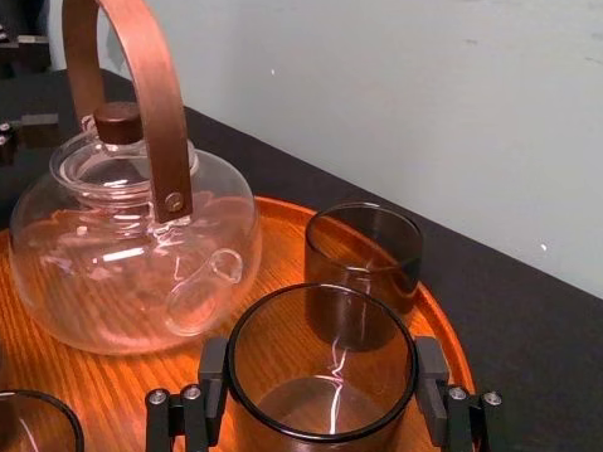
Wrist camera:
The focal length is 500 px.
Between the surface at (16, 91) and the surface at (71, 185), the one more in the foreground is the surface at (71, 185).
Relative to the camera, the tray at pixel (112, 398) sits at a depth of 25.6 cm.
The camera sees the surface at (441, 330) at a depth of 28.6 cm.
